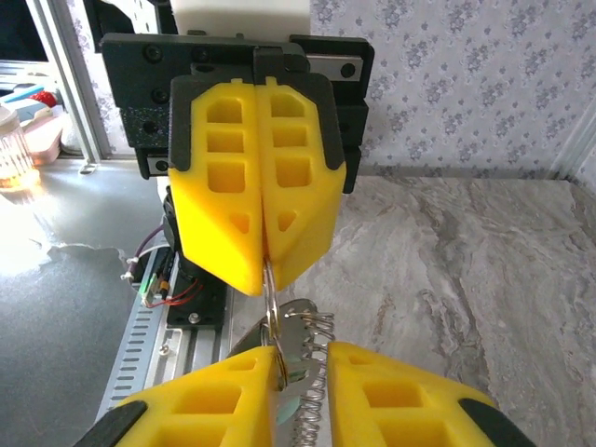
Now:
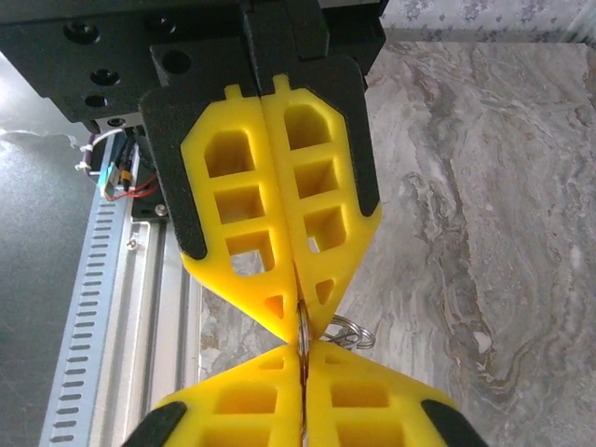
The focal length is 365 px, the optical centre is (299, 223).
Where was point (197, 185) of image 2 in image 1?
moved
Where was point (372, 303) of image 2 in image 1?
hidden
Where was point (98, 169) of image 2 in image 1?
[139, 280]
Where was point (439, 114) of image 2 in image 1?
[445, 237]
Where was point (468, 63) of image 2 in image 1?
[467, 195]
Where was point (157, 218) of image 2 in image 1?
[190, 325]
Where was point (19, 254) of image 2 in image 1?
[59, 356]
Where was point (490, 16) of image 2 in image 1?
[481, 158]
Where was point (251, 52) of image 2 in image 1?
moved
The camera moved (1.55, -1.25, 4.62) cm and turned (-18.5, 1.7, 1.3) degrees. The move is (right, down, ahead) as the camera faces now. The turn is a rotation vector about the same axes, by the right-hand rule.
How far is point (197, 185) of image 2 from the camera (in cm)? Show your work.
Match in image 1: it moved, so can't triangulate
Depth ~ 8.0 cm
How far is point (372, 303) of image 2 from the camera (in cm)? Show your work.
Match in image 1: hidden, so can't triangulate
Depth ~ 39.1 cm
